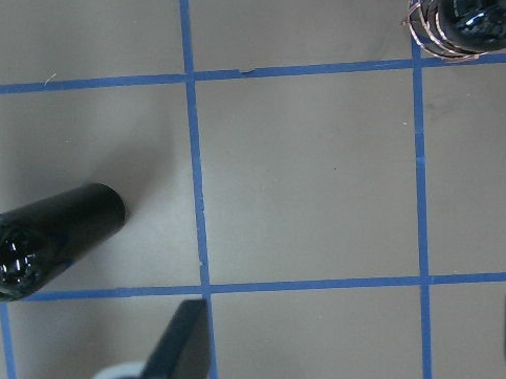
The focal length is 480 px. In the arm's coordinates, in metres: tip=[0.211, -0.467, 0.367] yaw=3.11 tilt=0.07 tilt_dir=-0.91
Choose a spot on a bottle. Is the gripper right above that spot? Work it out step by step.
Bottle: at (33, 242)
Spot straight below the gripper: (345, 167)
Gap right in the picture ≈ -0.253 m
Gap up in the picture ≈ -0.038 m
Picture right, in the arm's axes = (cos(yaw), sin(yaw)) = (cos(3.11), sin(3.11)) = (-1.000, 0.032)
Picture up, in the arm's axes = (-sin(yaw), cos(yaw)) = (-0.032, -1.000)
Move = gap right * picture right + gap up * picture up = -0.253 * (-1.000, 0.032) + (-0.038) * (-0.032, -1.000) = (0.254, 0.030) m
Target = tip + move = (0.211, -0.467) + (0.254, 0.030) = (0.465, -0.437) m
Distance to move = sqrt(0.254^2 + 0.030^2) = 0.256 m
Lined up (within 0.02 m)? 0.256 >= 0.02, so no
